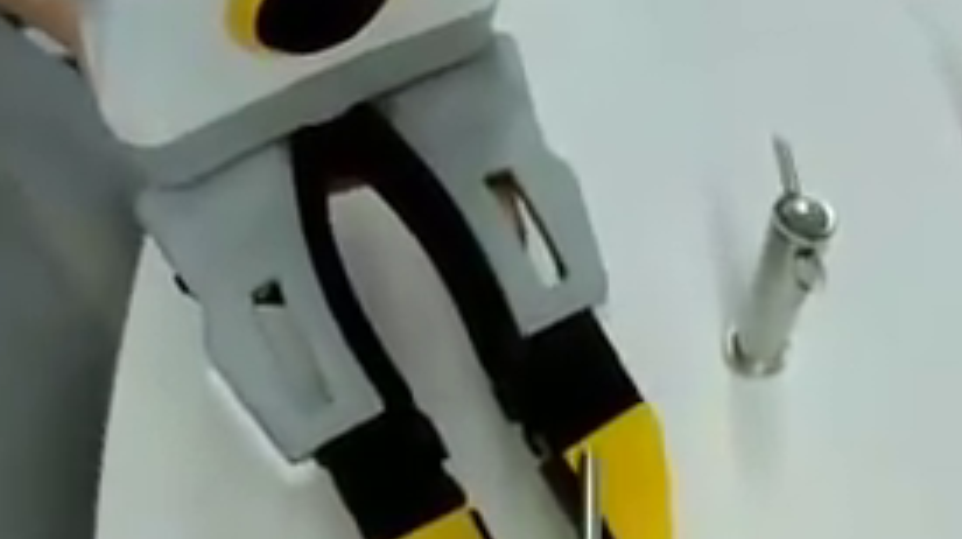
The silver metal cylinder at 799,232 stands 6cm high.
